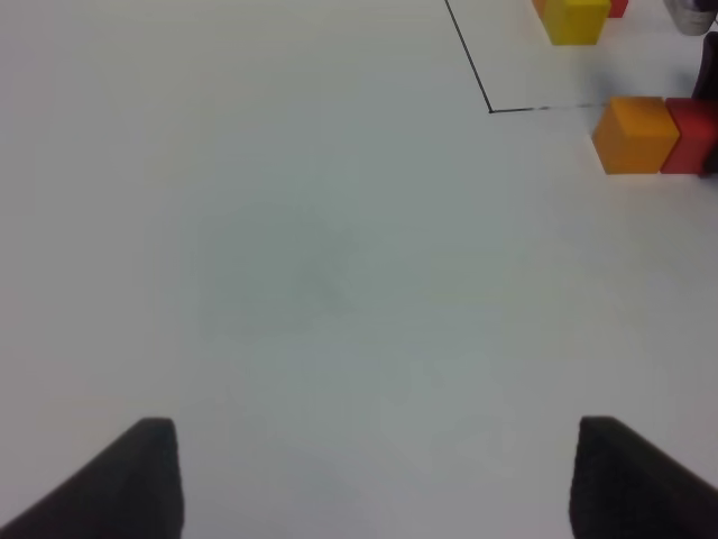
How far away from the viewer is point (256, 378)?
0.394 meters

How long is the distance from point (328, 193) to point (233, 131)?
9.4 cm

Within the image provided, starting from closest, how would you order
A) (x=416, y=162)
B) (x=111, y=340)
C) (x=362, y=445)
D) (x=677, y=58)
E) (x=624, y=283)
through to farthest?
1. (x=362, y=445)
2. (x=111, y=340)
3. (x=624, y=283)
4. (x=416, y=162)
5. (x=677, y=58)

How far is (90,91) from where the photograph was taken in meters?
0.538

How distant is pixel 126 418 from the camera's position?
377mm

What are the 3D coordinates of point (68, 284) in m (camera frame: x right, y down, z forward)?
(-0.180, 0.011, 0.429)

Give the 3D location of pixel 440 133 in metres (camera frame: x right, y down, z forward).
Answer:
(0.064, -0.103, 0.526)

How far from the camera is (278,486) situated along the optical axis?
0.358 m

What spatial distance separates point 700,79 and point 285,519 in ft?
1.368

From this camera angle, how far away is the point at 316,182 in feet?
1.609

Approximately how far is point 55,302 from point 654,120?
1.370ft

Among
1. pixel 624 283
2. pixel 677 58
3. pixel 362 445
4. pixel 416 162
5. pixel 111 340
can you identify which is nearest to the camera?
pixel 362 445

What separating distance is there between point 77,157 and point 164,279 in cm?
13.1

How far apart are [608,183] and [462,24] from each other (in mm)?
211

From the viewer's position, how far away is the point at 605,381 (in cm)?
40.3

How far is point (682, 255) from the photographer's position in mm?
462

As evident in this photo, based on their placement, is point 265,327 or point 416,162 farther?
point 416,162

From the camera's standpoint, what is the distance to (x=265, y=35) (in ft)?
1.937

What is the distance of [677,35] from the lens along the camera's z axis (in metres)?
0.613

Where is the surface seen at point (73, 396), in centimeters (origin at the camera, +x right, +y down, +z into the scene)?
(-15.8, 7.3, 38.4)

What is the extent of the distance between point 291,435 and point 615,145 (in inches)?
12.13

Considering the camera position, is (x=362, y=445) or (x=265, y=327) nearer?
(x=362, y=445)

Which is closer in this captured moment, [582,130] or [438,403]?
[438,403]
